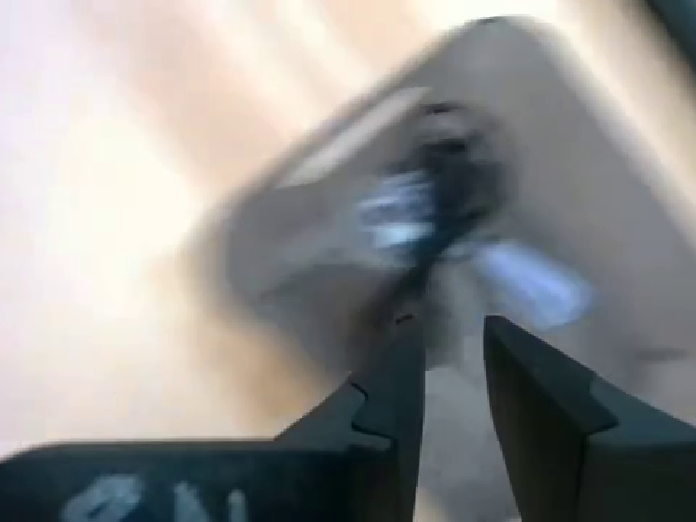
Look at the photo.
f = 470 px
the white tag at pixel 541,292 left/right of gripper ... right
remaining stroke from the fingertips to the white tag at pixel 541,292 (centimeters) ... 12
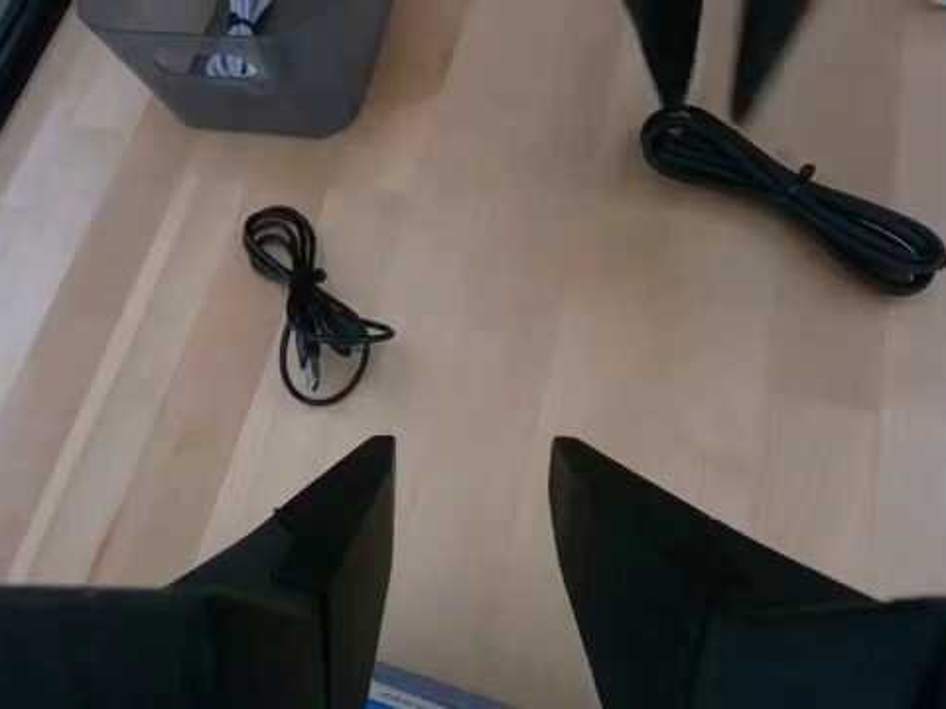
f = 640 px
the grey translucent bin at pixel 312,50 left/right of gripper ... left
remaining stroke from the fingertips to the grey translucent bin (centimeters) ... 27
